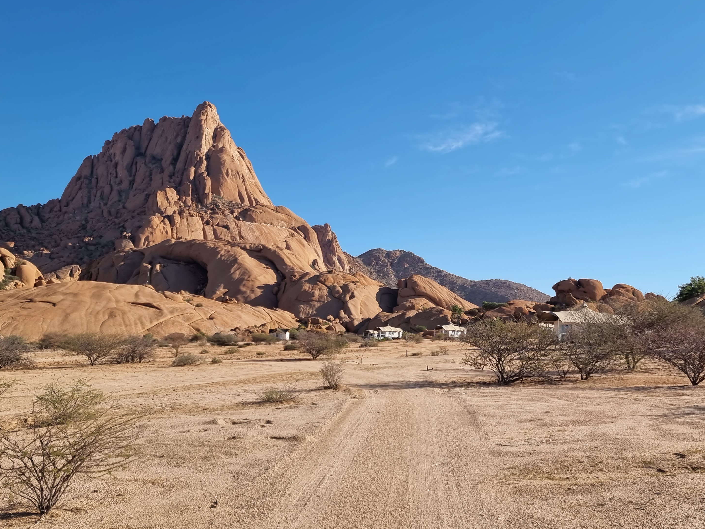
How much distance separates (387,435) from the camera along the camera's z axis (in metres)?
10.1

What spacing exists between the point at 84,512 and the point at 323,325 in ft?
200

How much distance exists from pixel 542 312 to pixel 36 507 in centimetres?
5560

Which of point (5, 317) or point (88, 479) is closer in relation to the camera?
point (88, 479)

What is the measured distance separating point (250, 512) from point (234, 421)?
598 cm

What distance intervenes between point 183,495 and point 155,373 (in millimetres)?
19699

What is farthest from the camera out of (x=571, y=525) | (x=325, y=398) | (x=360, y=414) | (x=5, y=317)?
(x=5, y=317)

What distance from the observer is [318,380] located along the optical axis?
20775 millimetres

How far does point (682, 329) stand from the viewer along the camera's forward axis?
68.3ft

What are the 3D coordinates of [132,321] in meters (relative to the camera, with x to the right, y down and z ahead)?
(-19.84, 5.20, 52.56)

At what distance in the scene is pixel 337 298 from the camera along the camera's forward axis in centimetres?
7888

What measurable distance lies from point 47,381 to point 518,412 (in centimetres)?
1786

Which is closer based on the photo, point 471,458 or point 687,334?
point 471,458

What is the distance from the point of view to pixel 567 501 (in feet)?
19.8

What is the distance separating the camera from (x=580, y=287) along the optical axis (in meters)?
68.4

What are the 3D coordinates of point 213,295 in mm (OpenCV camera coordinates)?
(-18720, 4308, 78162)

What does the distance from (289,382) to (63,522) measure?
1441 cm

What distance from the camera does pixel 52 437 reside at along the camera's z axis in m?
6.88

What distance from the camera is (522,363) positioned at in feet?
64.7

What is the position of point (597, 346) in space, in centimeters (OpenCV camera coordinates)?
(932, 314, 2072)

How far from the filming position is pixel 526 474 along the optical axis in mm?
7271

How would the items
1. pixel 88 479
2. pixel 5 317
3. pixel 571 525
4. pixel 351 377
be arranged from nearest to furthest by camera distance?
pixel 571 525 < pixel 88 479 < pixel 351 377 < pixel 5 317
